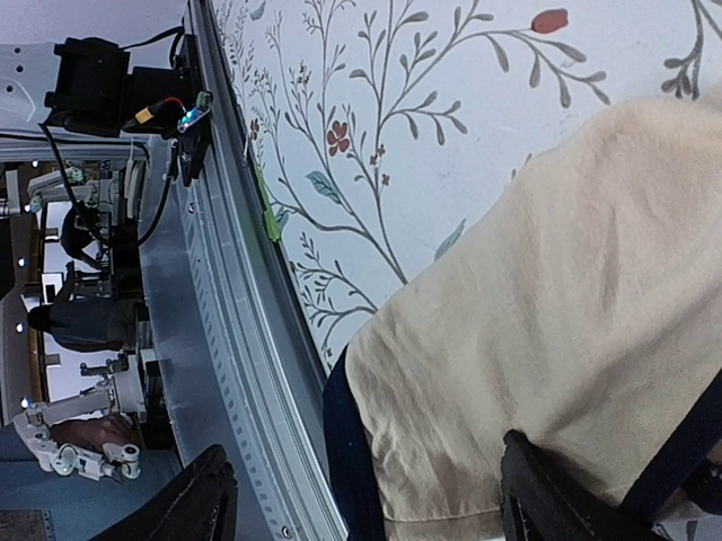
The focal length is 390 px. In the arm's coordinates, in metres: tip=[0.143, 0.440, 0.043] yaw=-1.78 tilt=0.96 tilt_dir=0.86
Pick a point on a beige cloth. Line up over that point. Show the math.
Beige cloth: pixel (565, 324)
Going straight down, the gripper lands at: (437, 433)
Gap right in the picture ~ 0.038 m
Gap up in the picture ~ 0.039 m
Picture right, in the arm's axes = (cos(yaw), sin(yaw)) = (cos(-1.78), sin(-1.78)) = (-0.208, -0.978)
Picture up, in the arm's axes = (-sin(yaw), cos(yaw)) = (0.978, -0.208)
Move = gap right * picture right + gap up * picture up = 0.038 * (-0.208, -0.978) + 0.039 * (0.978, -0.208) = (0.030, -0.045) m
Goal = tip + move = (0.143, 0.440) + (0.030, -0.045) = (0.173, 0.395) m
Distance to move = sqrt(0.030**2 + (-0.045)**2) = 0.054 m
Lined up before the move (within 0.02 m)? 0.054 >= 0.02, so no
